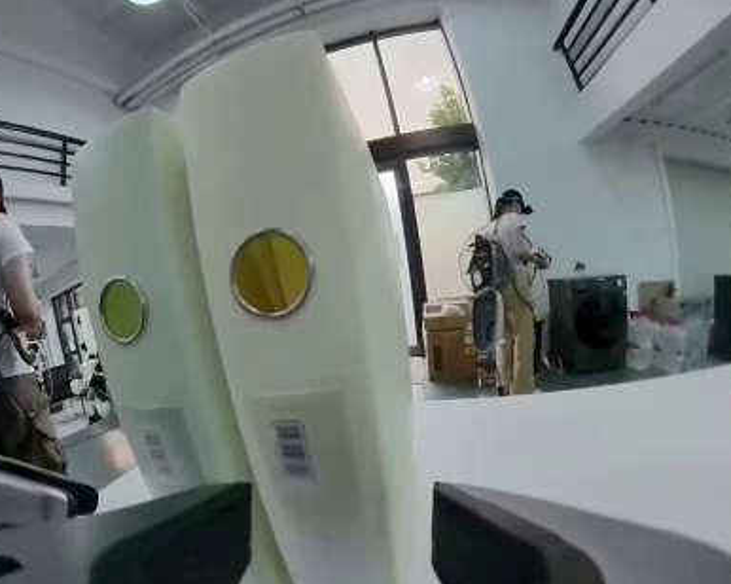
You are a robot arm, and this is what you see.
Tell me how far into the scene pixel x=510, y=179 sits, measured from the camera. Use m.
Maybe 2.906 meters.
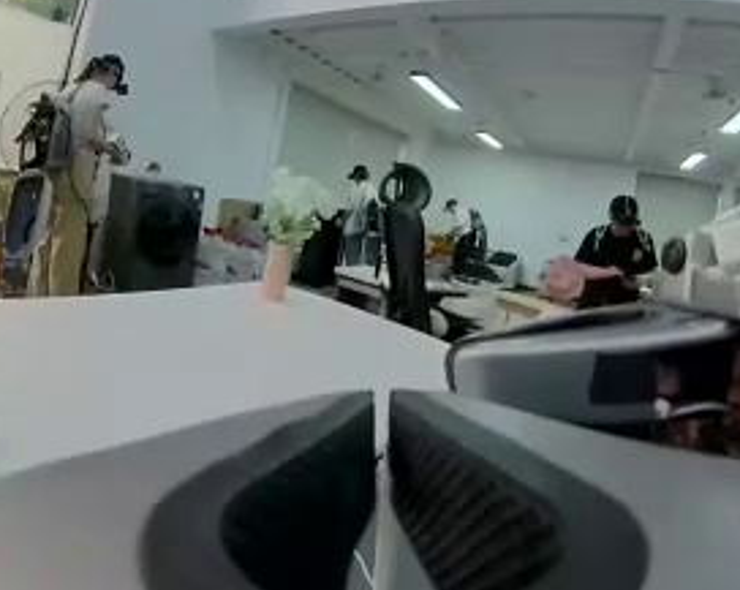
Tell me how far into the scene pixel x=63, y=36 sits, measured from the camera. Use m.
Maybe 2.372 meters.
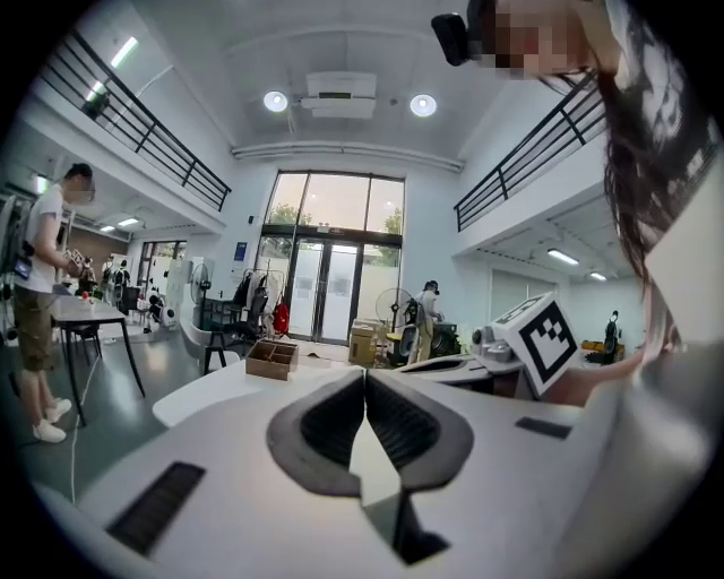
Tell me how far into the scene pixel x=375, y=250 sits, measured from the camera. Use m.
Maybe 3.888 meters.
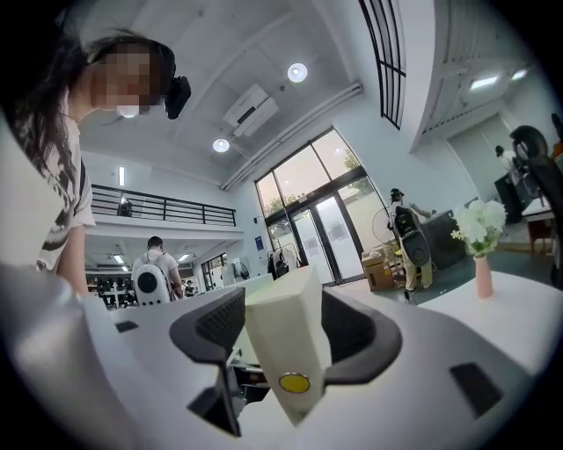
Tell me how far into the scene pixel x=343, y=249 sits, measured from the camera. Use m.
Maybe 3.146 meters.
